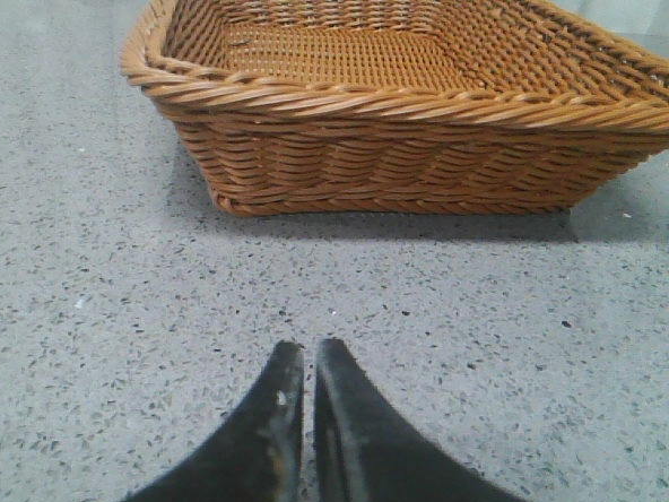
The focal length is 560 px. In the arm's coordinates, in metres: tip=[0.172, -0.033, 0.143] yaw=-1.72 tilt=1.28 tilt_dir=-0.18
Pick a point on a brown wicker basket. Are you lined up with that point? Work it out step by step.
Brown wicker basket: pixel (398, 136)
Where the gripper would land if it went straight down: (286, 501)
Gap right in the image ~ 0.032 m
Gap up in the image ~ 0.111 m
Image right, in the arm's axes = (cos(yaw), sin(yaw)) = (cos(-1.72), sin(-1.72)) = (-0.149, -0.989)
Image up, in the arm's axes = (-sin(yaw), cos(yaw)) = (0.989, -0.149)
Move = gap right * image right + gap up * image up = 0.032 * (-0.149, -0.989) + 0.111 * (0.989, -0.149) = (0.105, -0.048) m
Goal = tip + move = (0.172, -0.033) + (0.105, -0.048) = (0.277, -0.081) m
Distance to move = sqrt(0.105**2 + (-0.048)**2) = 0.115 m
Lined up (within 0.02 m)? 0.115 >= 0.02, so no
